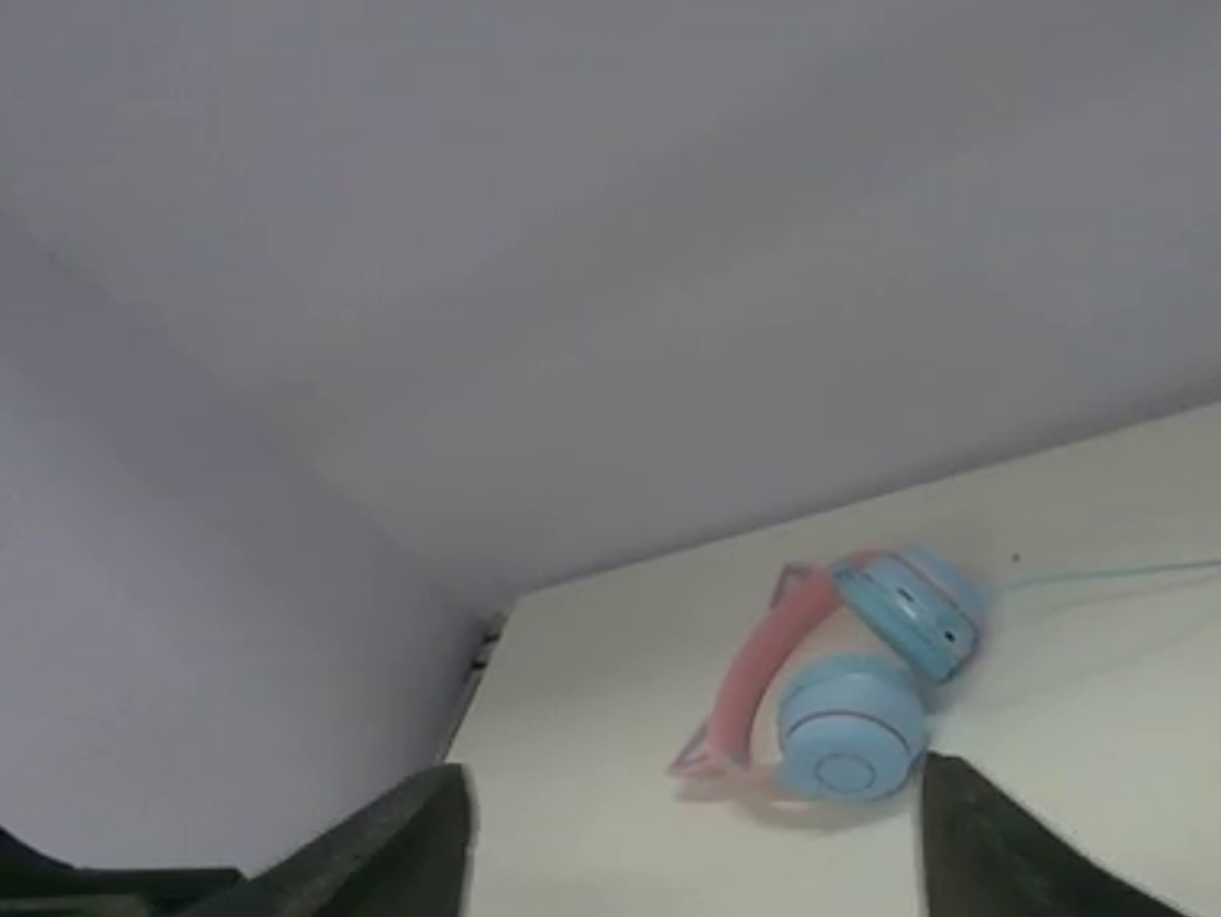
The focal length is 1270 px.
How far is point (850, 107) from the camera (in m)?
0.679
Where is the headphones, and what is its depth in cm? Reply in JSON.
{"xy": [854, 710], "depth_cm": 67.6}
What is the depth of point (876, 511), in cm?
88.6
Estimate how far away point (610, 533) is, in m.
1.025
